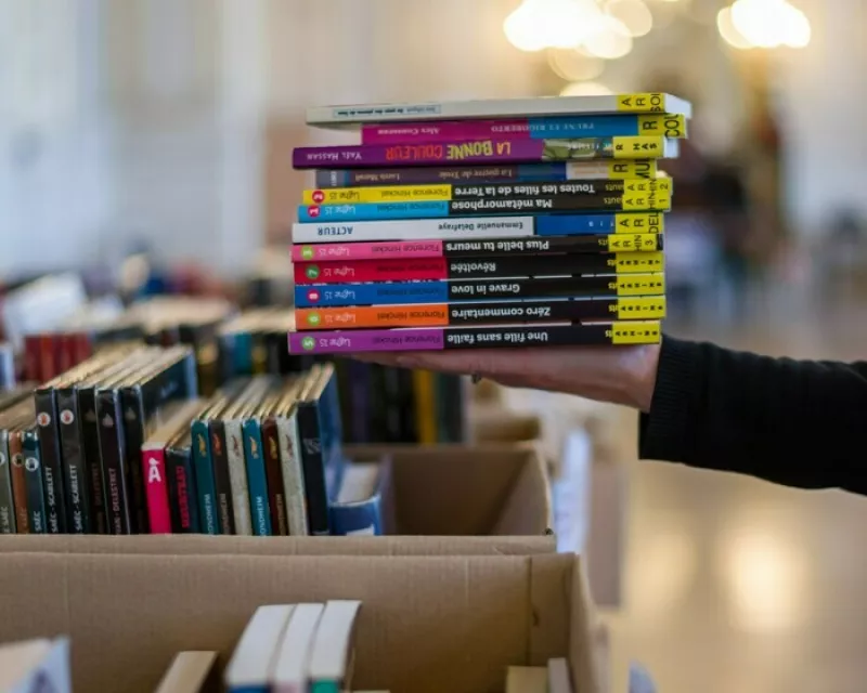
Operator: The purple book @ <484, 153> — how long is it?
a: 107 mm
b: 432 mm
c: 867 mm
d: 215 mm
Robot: d
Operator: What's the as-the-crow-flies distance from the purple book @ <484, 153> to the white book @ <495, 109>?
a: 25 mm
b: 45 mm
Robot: a
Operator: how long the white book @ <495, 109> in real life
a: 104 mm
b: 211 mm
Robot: b
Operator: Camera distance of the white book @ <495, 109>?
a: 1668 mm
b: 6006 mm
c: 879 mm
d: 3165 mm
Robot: c
